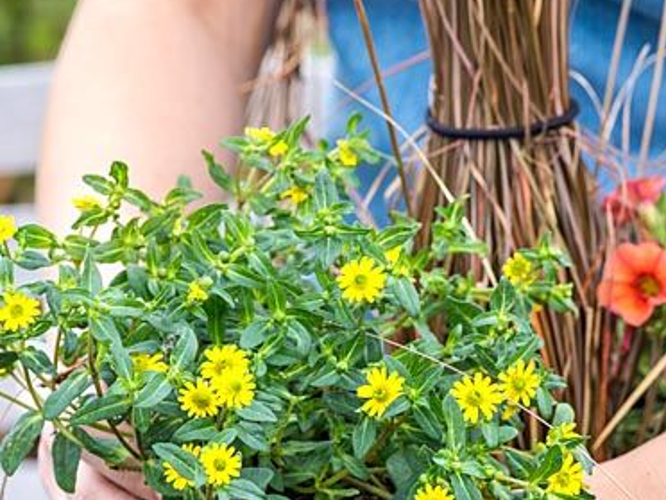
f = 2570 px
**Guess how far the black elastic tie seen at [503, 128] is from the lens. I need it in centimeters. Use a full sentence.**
The black elastic tie seen at [503, 128] sits 93.7 cm from the camera.

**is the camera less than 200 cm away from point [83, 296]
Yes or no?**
yes

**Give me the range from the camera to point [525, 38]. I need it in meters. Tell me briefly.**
Point [525, 38] appears at a camera distance of 0.921 m.

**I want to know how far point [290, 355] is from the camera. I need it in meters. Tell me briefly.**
The range from the camera to point [290, 355] is 0.816 m.

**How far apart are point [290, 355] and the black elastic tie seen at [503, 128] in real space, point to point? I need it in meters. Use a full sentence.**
In the real scene, point [290, 355] and the black elastic tie seen at [503, 128] are separated by 0.164 m, point to point.

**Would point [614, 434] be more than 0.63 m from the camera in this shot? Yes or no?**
yes

